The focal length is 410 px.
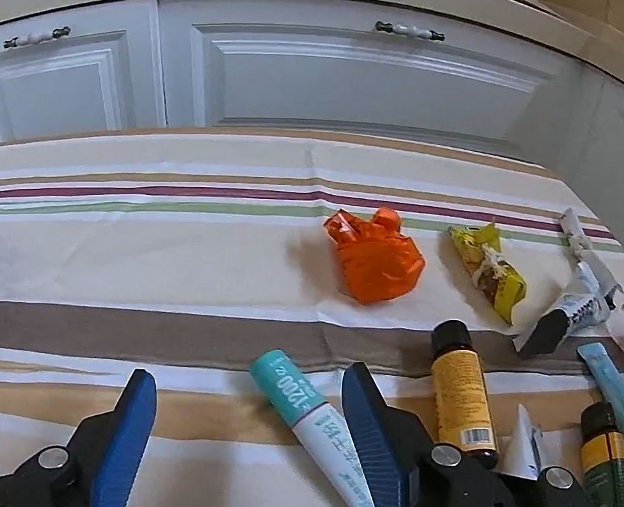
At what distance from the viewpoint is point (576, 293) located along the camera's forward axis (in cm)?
20.3

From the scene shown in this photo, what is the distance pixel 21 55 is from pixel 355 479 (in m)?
0.72

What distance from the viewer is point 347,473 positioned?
133 millimetres

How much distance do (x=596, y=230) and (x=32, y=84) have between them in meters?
0.80

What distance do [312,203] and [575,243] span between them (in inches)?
8.48

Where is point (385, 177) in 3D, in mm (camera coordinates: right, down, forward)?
(61, -61, 325)

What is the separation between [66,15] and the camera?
0.47 meters

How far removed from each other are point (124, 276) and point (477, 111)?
713mm

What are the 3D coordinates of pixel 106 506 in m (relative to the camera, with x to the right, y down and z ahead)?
(-0.040, 0.051, 0.063)

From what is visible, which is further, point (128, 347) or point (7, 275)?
point (7, 275)

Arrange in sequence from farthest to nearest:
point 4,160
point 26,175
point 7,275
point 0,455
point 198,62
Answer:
point 198,62
point 4,160
point 26,175
point 7,275
point 0,455

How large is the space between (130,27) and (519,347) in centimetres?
63.0

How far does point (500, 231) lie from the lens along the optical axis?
289 millimetres

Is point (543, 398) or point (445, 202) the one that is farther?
point (445, 202)

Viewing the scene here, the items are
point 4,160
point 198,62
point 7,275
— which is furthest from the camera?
point 198,62

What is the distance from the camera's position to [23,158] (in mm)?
305

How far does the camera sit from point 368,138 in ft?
1.26

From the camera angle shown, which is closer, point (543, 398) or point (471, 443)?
point (471, 443)

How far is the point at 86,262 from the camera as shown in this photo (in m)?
0.21

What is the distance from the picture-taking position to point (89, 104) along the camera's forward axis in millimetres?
569

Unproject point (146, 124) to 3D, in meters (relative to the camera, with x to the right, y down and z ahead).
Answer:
(-0.271, -0.223, 0.625)

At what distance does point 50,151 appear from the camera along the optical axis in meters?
0.32

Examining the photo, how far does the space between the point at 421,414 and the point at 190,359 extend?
10.6cm
